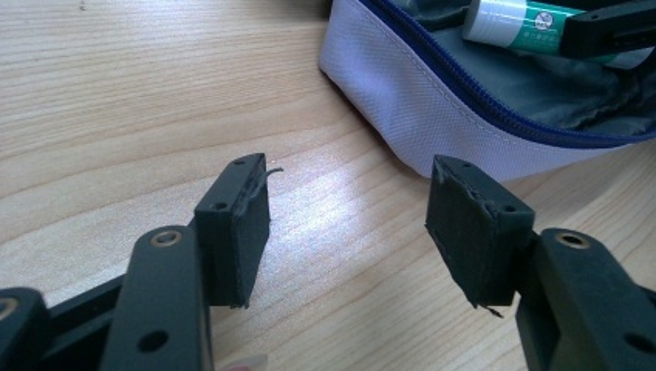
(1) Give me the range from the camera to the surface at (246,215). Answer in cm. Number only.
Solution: 7.7
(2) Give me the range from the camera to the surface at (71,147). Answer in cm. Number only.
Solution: 10.8
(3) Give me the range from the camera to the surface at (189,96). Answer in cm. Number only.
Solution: 13.2
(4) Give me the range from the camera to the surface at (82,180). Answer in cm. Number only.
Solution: 10.4
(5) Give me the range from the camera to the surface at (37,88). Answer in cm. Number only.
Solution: 11.5
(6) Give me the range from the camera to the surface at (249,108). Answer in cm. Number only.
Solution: 13.7
